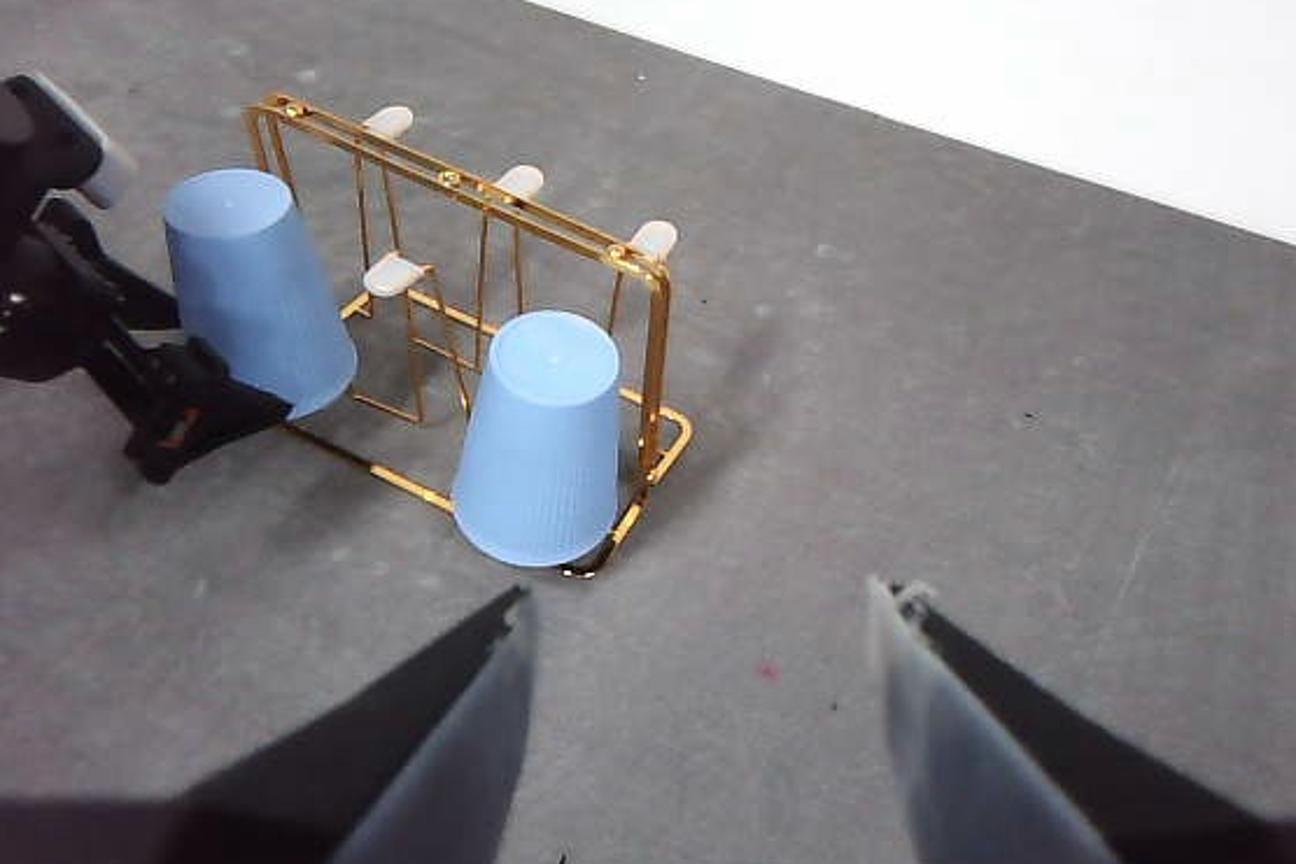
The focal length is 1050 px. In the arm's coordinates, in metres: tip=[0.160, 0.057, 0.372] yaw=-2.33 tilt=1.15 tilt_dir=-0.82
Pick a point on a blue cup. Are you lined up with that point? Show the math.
Blue cup: pixel (248, 271)
Going straight down, the gripper lands: below the image
Offset right in the image ≈ -0.182 m
Offset up in the image ≈ 0.295 m
Image right, in the arm's axes = (cos(yaw), sin(yaw)) = (cos(-2.33), sin(-2.33)) = (-0.688, -0.725)
Image up, in the arm's axes = (-sin(yaw), cos(yaw)) = (0.725, -0.688)
Move = offset right × image right + offset up × image up = -0.182 × (-0.688, -0.725) + 0.295 × (0.725, -0.688) = (0.339, -0.071) m
New position = tip + move = (0.160, 0.057) + (0.339, -0.071) = (0.499, -0.014) m
Distance to move = √(0.339² + (-0.071)²) = 0.346 m
Lined up (within 0.02 m)? 0.346 ≥ 0.02, so no
